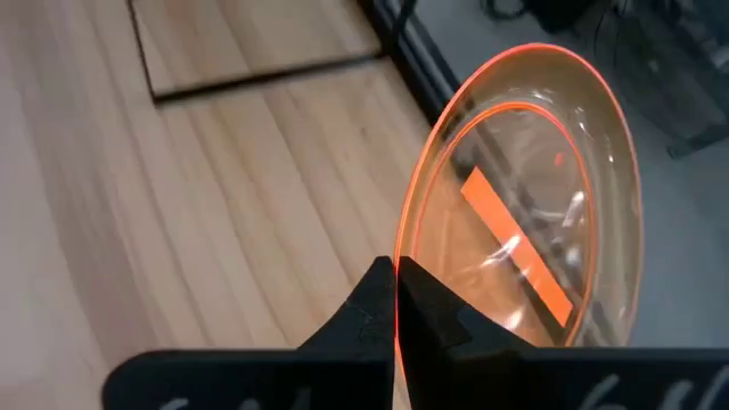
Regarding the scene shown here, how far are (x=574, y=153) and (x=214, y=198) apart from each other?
0.206 m

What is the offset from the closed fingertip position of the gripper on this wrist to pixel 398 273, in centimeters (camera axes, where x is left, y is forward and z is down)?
(0.1, -1.6, -0.2)

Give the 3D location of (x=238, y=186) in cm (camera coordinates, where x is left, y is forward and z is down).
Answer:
(8.3, 24.9, -1.5)

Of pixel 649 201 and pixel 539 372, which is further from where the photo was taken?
pixel 649 201

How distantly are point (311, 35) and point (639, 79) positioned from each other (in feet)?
9.290

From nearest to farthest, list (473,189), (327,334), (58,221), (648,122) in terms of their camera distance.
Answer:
(327,334) < (473,189) < (58,221) < (648,122)

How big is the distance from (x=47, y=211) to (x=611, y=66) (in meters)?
2.856

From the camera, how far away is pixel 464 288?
132mm

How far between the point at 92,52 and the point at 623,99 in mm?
2671

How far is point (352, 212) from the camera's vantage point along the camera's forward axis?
27.3 cm

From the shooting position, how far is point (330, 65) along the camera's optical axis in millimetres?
321

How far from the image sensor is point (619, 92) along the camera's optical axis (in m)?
2.201

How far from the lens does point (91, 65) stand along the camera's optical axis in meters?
0.245

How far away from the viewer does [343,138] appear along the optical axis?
11.64 inches

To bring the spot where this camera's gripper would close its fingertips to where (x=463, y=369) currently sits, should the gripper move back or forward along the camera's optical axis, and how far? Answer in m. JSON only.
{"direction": "back", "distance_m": 0.055}

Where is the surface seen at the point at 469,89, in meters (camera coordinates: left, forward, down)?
(-0.038, 0.130, -0.042)

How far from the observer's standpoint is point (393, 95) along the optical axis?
0.334m

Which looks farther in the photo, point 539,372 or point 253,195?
point 253,195

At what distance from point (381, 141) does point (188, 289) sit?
0.182 m

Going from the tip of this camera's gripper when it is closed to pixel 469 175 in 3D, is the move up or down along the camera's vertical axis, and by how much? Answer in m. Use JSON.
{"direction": "up", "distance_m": 0.030}

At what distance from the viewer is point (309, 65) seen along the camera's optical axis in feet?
1.026

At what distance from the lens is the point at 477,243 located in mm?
136

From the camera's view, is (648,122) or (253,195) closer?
(253,195)

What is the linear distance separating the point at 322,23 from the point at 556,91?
0.252m

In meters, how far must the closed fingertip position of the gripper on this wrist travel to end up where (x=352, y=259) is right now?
0.151

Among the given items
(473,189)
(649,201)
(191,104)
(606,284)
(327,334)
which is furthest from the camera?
(649,201)

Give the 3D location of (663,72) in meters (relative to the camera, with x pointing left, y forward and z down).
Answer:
(-1.962, 2.372, -0.881)
